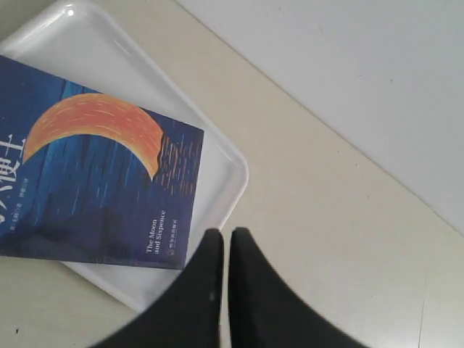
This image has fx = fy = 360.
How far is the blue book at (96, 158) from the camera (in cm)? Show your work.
True size: about 14.6 cm
Endpoints: (87, 262), (102, 93)
Size in the image = sqrt((102 - 87)^2 + (262 - 93)^2) = 170 px
Depth = focal length * true size / size in the image = 360 * 14.6 / 170 = 30.9 cm
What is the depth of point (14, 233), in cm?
26.9
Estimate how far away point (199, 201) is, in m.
0.385
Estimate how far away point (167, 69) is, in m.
0.387
